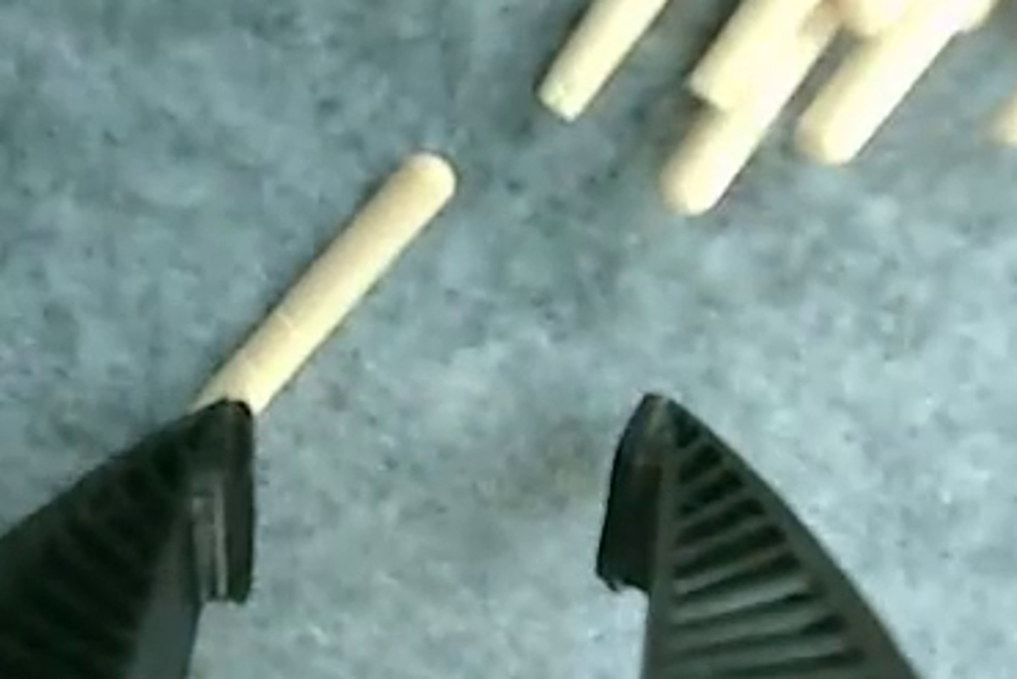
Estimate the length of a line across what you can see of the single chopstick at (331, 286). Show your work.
Real size ~ 3.3 cm
Edges: (232, 400), (443, 160)
Size in pixels = sqrt((443 - 232)**2 + (400 - 160)**2) = 320 px
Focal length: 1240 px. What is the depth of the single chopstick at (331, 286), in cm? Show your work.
Depth = focal length * real size / size in pixels = 1240 * 3.3 / 320 = 12.8 cm
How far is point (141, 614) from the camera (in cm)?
9.7
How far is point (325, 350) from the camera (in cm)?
12.7
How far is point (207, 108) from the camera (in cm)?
12.0
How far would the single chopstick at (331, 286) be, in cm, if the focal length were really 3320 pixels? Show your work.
Depth = focal length * real size / size in pixels = 3320 * 3.3 / 320 = 34.2 cm
